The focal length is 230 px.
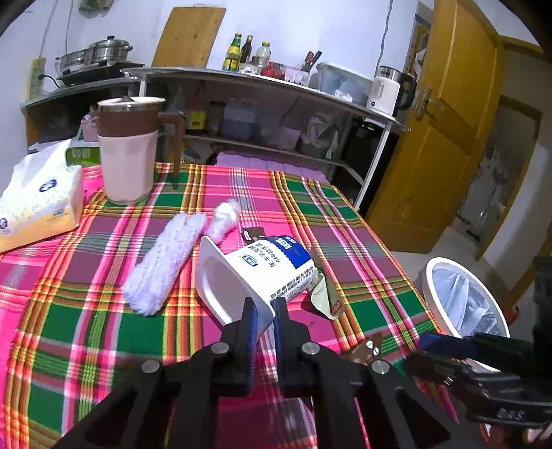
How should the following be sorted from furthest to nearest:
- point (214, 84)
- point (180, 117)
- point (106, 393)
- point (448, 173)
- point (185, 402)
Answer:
1. point (448, 173)
2. point (214, 84)
3. point (180, 117)
4. point (106, 393)
5. point (185, 402)

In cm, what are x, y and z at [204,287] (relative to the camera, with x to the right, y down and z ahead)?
(-5.2, 4.6, 15.4)

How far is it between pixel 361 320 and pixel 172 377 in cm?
18.7

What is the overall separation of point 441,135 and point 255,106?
998 millimetres

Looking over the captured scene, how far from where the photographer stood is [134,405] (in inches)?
1.55

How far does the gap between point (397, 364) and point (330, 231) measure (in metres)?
0.202

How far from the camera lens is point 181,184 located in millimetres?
328

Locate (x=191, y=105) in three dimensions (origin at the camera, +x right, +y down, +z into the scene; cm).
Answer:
(-40.2, -59.5, 94.8)

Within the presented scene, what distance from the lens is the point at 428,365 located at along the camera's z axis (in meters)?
0.107

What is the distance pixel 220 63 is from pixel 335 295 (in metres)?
1.245

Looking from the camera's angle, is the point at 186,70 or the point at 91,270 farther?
the point at 186,70

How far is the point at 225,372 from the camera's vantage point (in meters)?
0.065

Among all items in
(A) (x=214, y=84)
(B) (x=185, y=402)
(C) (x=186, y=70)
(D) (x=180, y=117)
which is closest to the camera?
(B) (x=185, y=402)

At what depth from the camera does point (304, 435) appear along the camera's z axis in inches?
3.88

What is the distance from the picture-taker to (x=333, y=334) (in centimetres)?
17.6

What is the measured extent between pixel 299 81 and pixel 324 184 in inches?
33.95

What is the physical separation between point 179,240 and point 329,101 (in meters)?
0.880

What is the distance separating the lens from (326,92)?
94.5 cm

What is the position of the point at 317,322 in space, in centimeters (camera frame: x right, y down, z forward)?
(3.7, 8.6, 18.4)

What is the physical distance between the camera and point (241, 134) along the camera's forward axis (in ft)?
3.530

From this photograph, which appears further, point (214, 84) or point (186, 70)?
point (214, 84)

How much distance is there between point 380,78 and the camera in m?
0.741

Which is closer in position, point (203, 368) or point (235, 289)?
point (203, 368)
